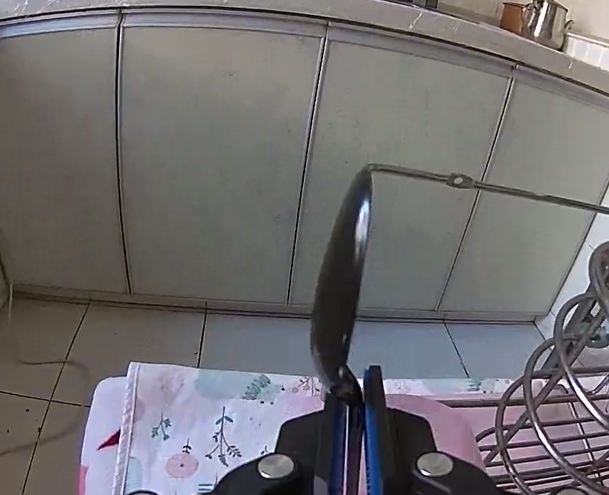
As the crow flies, point 205,241 to the floral cloth seen at 190,442 is 28.6 inches.
Point 304,362 is at a depth of 40.1 inches.
The photo places the floral cloth seen at 190,442 at a depth of 11.1 inches.
